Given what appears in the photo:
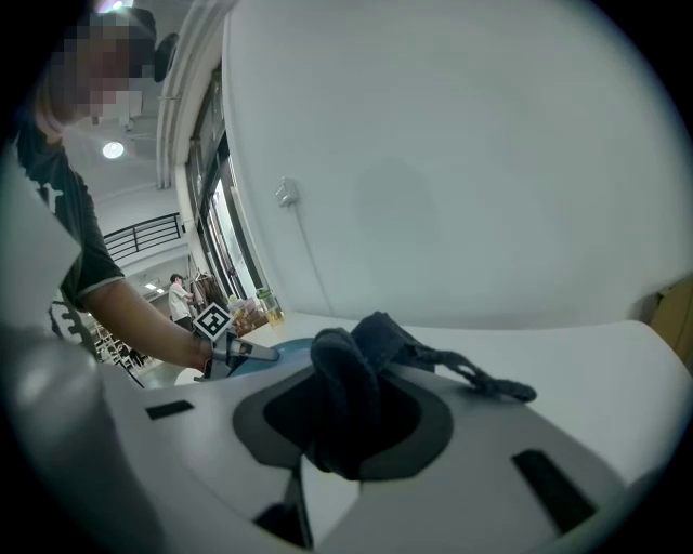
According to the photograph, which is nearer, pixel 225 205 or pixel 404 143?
pixel 404 143

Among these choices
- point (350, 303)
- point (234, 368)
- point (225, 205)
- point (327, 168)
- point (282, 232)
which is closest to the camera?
point (234, 368)

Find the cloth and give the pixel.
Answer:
(357, 379)

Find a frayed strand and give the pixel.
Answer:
(493,384)

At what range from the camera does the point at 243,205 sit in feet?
2.444

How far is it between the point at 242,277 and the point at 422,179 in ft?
7.544

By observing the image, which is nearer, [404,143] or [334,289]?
[404,143]

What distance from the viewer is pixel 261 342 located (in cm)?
56.0

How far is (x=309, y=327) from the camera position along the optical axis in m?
0.577

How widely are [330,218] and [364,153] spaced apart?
21.9cm

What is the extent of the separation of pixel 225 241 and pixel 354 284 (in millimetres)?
2299

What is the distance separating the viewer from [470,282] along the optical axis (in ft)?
1.087

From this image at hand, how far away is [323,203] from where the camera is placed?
0.506 meters

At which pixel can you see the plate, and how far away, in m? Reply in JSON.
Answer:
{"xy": [295, 354], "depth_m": 0.347}

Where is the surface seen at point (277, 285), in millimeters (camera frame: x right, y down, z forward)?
(-369, 37, 808)

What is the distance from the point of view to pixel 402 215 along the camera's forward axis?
1.245 feet

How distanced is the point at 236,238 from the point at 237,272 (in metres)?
0.662

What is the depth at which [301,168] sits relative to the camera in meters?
0.505

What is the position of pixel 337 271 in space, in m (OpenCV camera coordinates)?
(-0.040, -0.024, 0.568)

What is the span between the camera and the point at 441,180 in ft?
0.982
